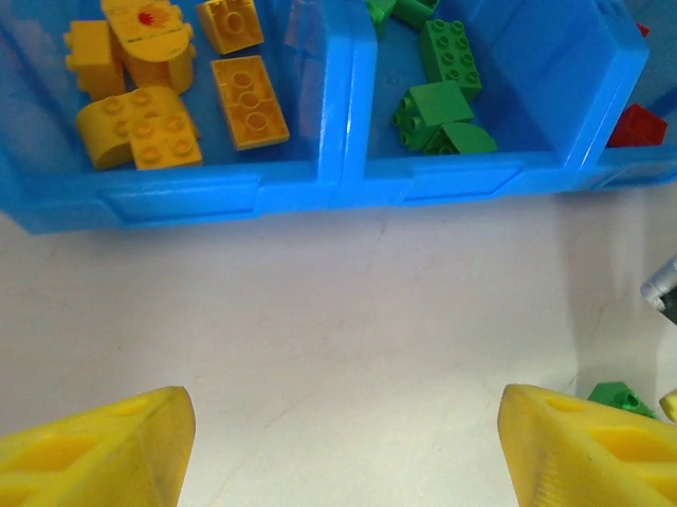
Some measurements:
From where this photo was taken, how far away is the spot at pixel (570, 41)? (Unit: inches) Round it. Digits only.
9
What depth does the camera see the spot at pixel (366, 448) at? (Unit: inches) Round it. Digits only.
9
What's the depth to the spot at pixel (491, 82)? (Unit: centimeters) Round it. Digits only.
30
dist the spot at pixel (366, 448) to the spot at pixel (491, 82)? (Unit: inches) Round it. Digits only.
10
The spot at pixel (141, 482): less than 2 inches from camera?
no
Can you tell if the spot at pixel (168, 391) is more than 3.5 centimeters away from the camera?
yes
